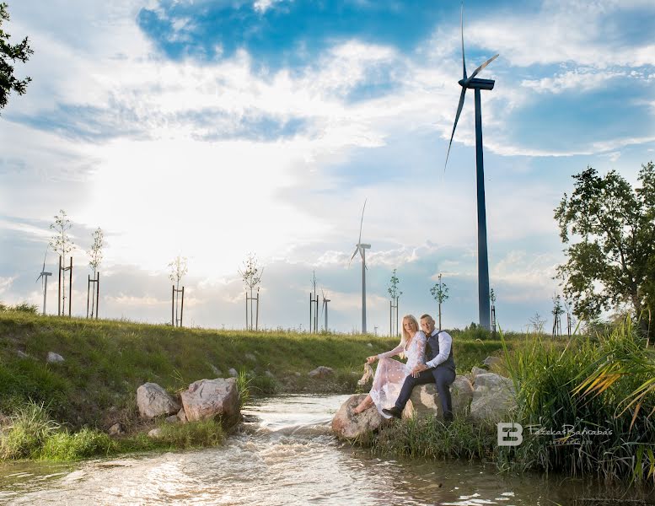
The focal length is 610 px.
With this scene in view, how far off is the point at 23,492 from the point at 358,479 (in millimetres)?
4854

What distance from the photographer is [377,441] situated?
11734 mm

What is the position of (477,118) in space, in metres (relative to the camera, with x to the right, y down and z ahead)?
(11.24, -10.07, 45.78)

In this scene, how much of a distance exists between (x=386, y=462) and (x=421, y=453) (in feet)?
2.29

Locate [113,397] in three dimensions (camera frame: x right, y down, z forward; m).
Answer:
(-5.78, 3.90, 16.50)

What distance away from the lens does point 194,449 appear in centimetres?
1191

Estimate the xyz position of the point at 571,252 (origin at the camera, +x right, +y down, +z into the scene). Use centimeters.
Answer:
(1632, -3, 4094)

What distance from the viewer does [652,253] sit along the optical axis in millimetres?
38562

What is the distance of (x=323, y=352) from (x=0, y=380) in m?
17.1

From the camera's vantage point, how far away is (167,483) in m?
9.16

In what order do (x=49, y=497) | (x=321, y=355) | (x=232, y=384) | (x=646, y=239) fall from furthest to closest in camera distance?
1. (x=646, y=239)
2. (x=321, y=355)
3. (x=232, y=384)
4. (x=49, y=497)

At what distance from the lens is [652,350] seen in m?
7.77

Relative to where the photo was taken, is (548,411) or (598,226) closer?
(548,411)

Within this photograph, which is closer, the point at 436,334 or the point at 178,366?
the point at 436,334

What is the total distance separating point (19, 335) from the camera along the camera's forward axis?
703 inches

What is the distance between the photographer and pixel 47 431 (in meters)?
12.1

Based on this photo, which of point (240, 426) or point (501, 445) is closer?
point (501, 445)

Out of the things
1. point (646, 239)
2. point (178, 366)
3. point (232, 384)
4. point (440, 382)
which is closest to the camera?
point (440, 382)

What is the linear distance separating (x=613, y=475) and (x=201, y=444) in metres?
7.46

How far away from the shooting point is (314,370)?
1020 inches

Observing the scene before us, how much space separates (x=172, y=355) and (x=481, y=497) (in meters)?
15.7

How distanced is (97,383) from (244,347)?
31.9ft

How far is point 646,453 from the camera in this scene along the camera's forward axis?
902 cm
